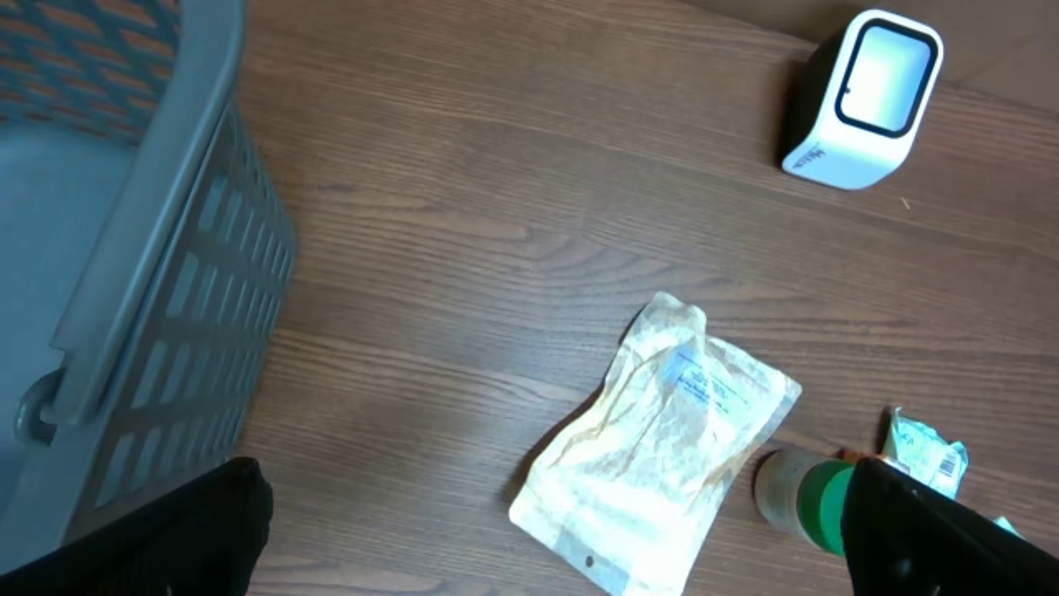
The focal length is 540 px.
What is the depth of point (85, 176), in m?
0.387
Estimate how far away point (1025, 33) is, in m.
0.474
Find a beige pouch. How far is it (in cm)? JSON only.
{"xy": [634, 472], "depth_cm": 41.4}
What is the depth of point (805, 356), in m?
0.478
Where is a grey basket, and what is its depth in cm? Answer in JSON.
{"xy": [149, 232], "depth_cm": 15.7}
